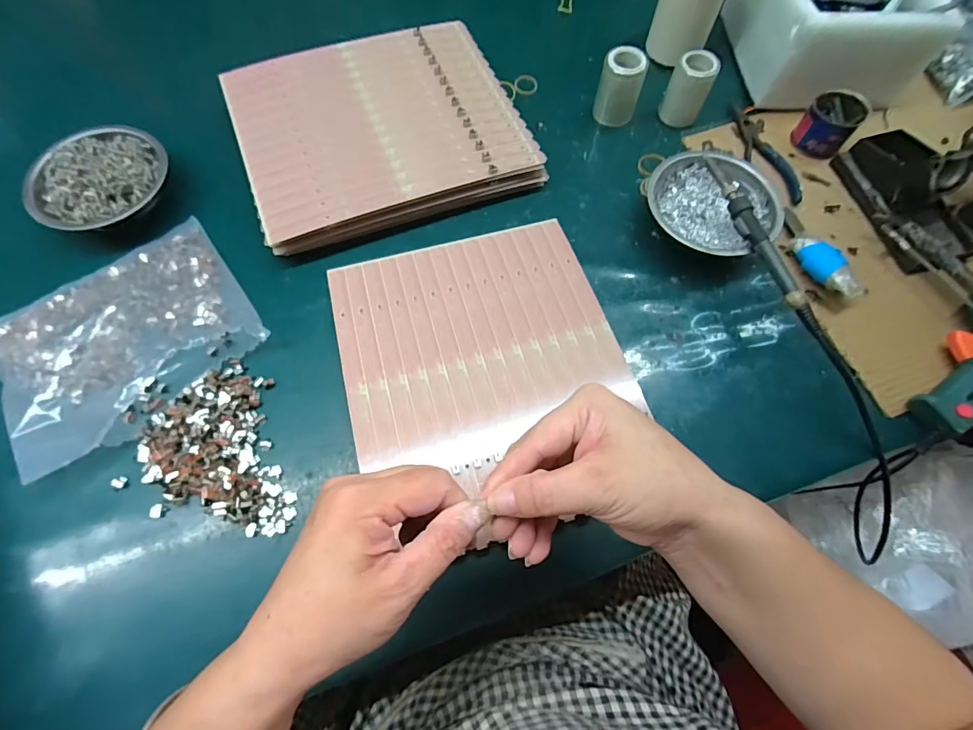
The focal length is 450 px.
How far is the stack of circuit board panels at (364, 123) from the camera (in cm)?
48.4
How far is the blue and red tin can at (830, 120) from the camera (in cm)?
47.6
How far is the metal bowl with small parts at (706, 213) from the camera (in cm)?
44.7
